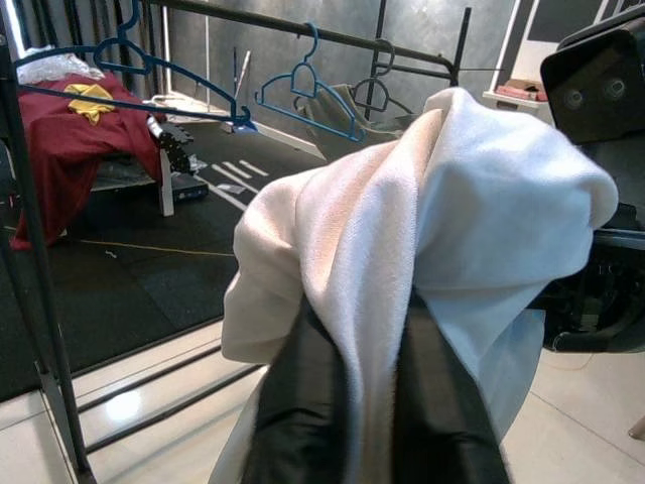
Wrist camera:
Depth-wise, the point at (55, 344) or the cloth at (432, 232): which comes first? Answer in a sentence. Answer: The cloth at (432, 232) is closest.
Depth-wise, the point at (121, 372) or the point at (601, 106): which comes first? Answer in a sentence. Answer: The point at (601, 106) is closest.
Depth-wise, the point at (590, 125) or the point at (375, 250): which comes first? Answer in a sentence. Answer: The point at (375, 250) is closest.
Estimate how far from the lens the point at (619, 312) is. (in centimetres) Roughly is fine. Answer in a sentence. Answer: Its depth is about 14 cm.
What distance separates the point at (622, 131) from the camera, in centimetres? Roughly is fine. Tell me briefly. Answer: Depth: 14 cm.
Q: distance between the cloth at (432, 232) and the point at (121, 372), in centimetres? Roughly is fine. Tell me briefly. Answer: 112 cm
